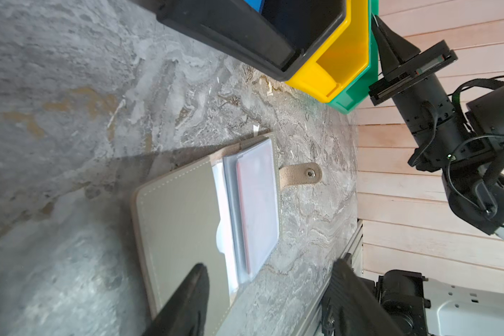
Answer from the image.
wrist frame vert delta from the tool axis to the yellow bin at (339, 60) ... Up 33 mm
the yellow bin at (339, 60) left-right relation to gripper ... Right
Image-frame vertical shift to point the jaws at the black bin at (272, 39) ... Up
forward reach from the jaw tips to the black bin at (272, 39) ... 109 mm
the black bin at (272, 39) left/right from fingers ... Right 5 mm
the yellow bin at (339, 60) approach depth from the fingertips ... 241 mm
